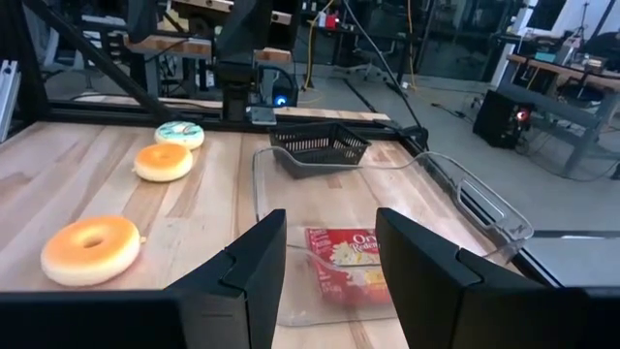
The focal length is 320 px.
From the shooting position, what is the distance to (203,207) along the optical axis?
1.388 feet

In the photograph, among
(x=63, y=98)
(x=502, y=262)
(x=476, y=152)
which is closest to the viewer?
(x=502, y=262)

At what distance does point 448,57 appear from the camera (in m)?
4.85

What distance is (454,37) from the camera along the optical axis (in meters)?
4.71

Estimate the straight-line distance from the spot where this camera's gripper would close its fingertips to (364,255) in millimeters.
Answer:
251

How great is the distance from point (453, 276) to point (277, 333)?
0.842ft

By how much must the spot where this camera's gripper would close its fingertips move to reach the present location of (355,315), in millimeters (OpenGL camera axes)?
(34, -119, -194)

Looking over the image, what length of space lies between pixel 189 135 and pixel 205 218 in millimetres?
204

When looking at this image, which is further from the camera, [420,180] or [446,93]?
[446,93]

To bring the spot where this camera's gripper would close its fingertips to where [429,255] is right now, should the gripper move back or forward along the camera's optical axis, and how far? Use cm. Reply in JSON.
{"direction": "back", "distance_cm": 3.8}

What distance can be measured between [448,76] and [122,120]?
5.25 m

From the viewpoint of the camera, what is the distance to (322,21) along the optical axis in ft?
13.24

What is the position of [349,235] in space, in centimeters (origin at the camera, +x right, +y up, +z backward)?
(4.7, -7.4, -37.3)

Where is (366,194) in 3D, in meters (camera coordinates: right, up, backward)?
(0.092, -0.035, -0.504)

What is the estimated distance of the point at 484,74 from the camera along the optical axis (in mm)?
4925

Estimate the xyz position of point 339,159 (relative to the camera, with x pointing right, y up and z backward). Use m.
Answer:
(0.052, 0.022, -0.539)

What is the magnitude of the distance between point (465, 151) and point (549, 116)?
0.84 metres

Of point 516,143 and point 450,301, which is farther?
point 516,143

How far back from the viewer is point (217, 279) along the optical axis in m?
0.06

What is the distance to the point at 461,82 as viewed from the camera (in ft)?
16.12

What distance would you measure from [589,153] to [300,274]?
3336 mm

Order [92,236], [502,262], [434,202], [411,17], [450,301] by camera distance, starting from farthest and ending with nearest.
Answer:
[411,17], [434,202], [92,236], [502,262], [450,301]

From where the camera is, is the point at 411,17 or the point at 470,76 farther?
the point at 470,76

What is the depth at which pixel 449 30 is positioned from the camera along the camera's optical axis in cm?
467.5

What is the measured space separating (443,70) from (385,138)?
192.34 inches

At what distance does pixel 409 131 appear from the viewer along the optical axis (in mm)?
701

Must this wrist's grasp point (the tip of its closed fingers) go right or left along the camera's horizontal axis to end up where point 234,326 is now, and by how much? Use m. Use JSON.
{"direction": "left", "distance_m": 0.023}
